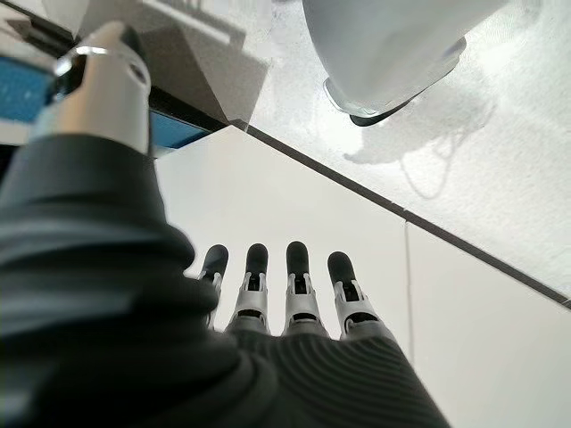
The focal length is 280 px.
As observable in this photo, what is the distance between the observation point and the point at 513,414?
27.8 cm

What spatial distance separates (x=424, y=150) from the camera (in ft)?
1.752

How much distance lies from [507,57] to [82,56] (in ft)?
1.910

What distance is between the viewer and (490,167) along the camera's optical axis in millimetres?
513

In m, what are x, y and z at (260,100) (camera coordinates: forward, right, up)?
(0.588, -0.012, 0.205)

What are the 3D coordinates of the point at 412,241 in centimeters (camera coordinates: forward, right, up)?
(46.3, 23.9, -7.1)

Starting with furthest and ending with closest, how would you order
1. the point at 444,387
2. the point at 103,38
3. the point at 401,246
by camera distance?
1. the point at 401,246
2. the point at 444,387
3. the point at 103,38

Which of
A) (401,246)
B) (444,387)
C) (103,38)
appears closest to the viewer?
(103,38)

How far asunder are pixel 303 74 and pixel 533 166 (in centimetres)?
43.0

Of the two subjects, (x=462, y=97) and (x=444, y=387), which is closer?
(x=444, y=387)

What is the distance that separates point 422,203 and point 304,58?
14.63 inches

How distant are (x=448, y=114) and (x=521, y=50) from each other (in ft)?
0.397

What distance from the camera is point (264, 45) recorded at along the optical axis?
1.765ft

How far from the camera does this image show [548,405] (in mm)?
299

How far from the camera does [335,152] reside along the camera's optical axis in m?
0.585

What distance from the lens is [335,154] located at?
1.924ft

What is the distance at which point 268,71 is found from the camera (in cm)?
55.6

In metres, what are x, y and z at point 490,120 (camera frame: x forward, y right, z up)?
(0.481, 0.376, 0.130)

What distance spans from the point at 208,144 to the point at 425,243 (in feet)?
1.303

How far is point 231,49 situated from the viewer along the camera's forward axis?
564mm

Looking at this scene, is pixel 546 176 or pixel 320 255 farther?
pixel 546 176

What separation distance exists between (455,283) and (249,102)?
1.589 feet
